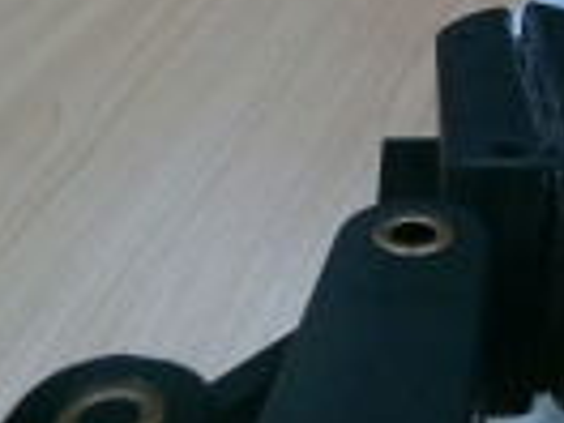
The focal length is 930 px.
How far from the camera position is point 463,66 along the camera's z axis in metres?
0.10

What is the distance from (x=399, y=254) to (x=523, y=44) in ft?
0.16

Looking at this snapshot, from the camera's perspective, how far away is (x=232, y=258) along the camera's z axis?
256mm

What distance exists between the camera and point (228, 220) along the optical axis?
265 millimetres

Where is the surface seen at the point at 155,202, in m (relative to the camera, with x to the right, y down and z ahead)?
(-0.034, -0.003, 0.272)

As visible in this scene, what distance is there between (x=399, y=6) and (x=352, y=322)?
0.838 feet

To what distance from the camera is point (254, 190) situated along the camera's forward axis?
270 mm

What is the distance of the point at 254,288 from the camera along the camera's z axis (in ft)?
0.82

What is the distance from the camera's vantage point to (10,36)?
1.075ft

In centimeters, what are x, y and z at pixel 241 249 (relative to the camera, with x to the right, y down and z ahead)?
(-1.0, 1.0, 25.7)

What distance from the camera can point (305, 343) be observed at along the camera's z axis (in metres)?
0.07

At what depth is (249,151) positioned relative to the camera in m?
0.28

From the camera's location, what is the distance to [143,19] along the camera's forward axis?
0.32m

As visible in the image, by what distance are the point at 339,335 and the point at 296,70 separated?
0.778 ft

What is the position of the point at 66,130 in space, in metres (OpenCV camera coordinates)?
(-0.063, -0.026, 0.296)

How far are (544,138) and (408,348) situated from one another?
0.03 m
